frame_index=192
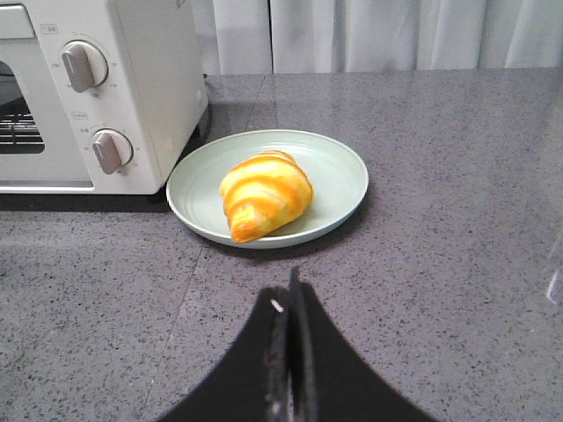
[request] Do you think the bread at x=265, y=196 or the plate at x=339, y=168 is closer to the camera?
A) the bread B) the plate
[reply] A) the bread
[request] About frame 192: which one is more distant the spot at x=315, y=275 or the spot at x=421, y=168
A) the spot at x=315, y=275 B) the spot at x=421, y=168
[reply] B) the spot at x=421, y=168
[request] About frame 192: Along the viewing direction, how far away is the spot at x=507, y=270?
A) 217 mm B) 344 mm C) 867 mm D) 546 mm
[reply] B) 344 mm
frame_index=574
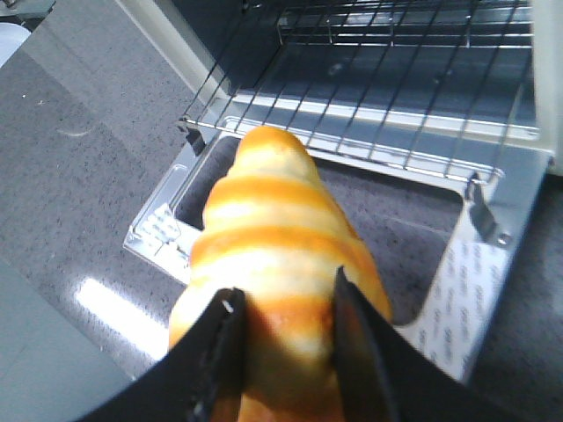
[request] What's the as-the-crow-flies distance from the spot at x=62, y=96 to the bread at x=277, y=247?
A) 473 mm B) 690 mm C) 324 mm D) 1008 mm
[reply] B) 690 mm
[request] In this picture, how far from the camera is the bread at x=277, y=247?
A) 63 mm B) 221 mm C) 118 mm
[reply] C) 118 mm
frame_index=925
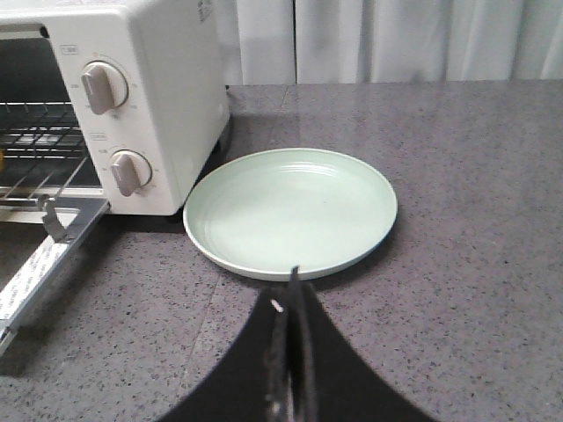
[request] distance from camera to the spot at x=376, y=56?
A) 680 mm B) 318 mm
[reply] A) 680 mm
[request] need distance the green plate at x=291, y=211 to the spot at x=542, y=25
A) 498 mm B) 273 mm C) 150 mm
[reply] A) 498 mm
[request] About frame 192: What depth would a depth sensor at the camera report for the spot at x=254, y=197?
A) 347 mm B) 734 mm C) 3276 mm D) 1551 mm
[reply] A) 347 mm
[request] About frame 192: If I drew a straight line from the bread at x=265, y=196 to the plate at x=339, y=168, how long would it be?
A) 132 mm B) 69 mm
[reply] A) 132 mm
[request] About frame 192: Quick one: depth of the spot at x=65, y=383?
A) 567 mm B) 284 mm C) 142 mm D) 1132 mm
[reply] B) 284 mm
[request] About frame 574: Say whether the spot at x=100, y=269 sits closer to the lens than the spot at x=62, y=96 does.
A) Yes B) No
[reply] A) Yes
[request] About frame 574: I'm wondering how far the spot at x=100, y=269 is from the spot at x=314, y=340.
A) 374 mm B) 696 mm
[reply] A) 374 mm
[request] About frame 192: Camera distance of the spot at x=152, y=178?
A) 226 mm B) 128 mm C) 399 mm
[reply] C) 399 mm
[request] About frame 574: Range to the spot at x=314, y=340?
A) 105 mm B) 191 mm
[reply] A) 105 mm
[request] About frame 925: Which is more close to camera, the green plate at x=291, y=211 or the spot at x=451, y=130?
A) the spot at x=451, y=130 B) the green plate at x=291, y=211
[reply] B) the green plate at x=291, y=211
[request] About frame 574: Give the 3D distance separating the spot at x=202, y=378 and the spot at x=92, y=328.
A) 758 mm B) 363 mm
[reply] B) 363 mm
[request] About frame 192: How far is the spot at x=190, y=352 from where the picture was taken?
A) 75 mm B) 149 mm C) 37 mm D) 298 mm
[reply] D) 298 mm
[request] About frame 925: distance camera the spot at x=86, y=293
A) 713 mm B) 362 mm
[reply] B) 362 mm
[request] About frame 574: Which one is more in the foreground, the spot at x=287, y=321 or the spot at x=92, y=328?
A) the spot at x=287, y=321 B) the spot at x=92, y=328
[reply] A) the spot at x=287, y=321
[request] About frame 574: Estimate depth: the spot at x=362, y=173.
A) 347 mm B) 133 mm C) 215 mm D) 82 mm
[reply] A) 347 mm
